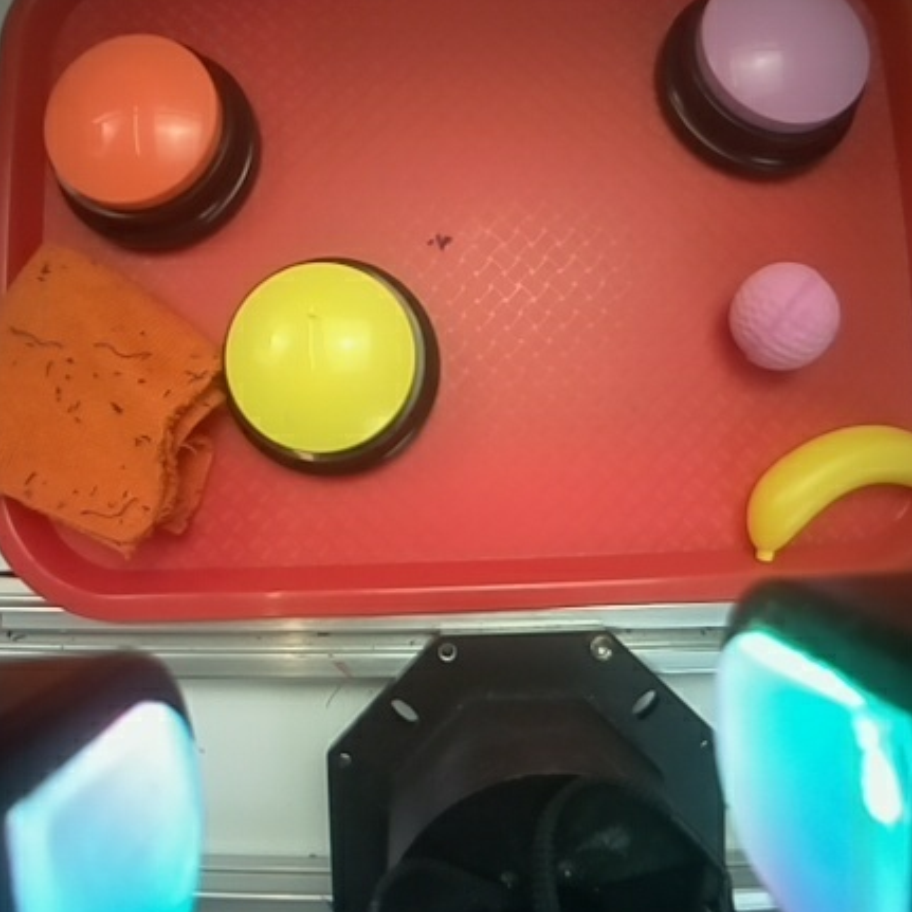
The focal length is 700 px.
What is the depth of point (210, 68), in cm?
27.2
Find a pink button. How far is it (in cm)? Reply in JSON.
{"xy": [777, 51], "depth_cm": 27.0}
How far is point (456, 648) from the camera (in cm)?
27.9
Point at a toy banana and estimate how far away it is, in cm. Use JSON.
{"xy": [847, 481], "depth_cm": 28.0}
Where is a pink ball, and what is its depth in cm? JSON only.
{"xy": [781, 318], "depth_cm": 26.1}
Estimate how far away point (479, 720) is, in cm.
26.2
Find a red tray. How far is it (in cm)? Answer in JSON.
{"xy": [542, 540], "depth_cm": 29.7}
